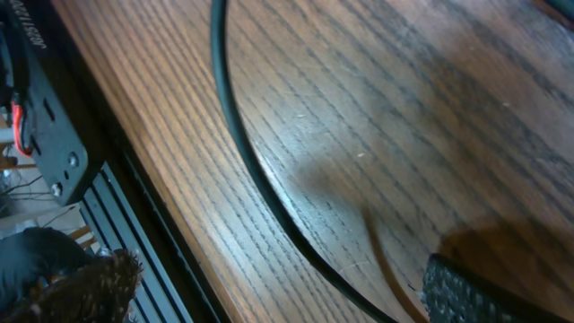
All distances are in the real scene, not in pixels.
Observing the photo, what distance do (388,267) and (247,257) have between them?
0.243ft

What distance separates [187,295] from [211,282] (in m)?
0.015

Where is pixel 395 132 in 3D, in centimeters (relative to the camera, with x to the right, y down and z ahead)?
(3.8, -0.9, 10.0)

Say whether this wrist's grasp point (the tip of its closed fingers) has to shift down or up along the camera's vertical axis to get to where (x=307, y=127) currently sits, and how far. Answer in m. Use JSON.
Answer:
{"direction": "up", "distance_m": 0.048}

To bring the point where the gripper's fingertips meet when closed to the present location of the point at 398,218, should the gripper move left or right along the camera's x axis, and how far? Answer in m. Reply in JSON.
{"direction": "right", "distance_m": 0.042}

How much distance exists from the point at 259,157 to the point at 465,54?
87mm

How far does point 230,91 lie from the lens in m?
0.135

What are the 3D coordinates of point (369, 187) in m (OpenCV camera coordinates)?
(0.032, 0.011, 0.109)

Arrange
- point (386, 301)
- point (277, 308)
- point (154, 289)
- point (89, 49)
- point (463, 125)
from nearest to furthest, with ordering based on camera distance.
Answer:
point (463, 125) < point (386, 301) < point (277, 308) < point (154, 289) < point (89, 49)

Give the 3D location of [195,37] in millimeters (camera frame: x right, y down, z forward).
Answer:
(-43, -59, 140)

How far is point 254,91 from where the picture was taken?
0.128 m

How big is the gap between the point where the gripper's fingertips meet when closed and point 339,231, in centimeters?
3.5

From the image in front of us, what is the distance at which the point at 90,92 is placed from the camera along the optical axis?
18.6 centimetres

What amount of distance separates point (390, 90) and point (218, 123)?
3.25 inches

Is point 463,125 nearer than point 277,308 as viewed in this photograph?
Yes

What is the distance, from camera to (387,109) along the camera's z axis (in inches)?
3.94

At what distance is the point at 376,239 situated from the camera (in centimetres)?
11.2

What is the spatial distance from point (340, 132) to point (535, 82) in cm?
5.8

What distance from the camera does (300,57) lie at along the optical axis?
11.4 cm

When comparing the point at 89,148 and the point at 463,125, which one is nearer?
the point at 463,125

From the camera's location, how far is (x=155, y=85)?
0.537ft

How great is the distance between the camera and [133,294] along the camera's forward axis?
9.1 cm

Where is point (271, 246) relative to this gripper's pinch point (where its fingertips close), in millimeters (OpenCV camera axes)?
(-6, 8, 48)

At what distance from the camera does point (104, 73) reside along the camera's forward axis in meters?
0.189

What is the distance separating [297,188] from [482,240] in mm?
69

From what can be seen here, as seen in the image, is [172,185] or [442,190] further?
[172,185]

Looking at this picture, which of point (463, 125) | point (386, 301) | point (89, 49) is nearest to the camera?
point (463, 125)
